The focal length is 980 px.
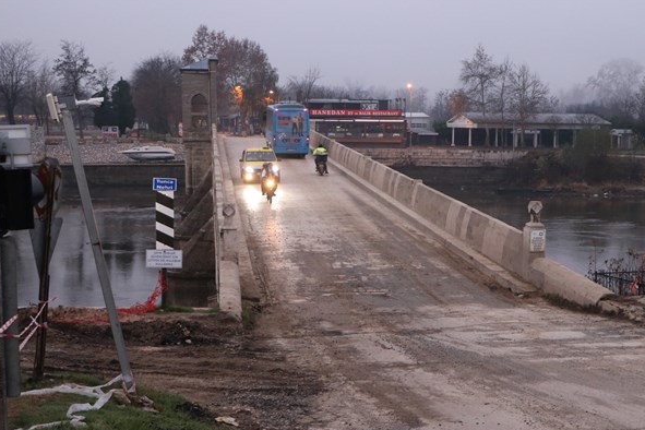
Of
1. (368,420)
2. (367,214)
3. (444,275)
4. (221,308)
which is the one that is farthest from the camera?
(367,214)

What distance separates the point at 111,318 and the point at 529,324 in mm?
8219

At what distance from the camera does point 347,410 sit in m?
9.84

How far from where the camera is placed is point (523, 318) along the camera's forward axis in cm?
1608

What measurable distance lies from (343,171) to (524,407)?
36695 millimetres

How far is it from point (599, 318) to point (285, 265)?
26.3 ft

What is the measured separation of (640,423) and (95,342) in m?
7.09

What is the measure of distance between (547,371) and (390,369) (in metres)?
1.91

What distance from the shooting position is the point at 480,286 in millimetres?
19610

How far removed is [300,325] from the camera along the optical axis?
50.8ft

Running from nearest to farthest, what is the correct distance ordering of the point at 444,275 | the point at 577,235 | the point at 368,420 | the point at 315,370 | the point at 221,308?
the point at 368,420, the point at 315,370, the point at 221,308, the point at 444,275, the point at 577,235

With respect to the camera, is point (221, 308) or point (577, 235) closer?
point (221, 308)

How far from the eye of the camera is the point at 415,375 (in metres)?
11.5

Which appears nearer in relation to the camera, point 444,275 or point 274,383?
point 274,383

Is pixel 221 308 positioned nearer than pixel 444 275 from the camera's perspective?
Yes

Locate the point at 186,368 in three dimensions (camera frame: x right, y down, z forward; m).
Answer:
(-1.61, 1.81, 11.68)

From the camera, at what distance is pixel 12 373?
23.0ft

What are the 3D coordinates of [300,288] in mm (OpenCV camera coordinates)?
(-421, 1433, 19113)

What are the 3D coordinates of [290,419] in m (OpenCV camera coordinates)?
(-0.31, 1.98, 9.48)

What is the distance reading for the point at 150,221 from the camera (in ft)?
217

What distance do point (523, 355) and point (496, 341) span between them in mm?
1191

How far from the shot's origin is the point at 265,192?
3381 cm

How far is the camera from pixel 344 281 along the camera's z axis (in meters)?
20.0
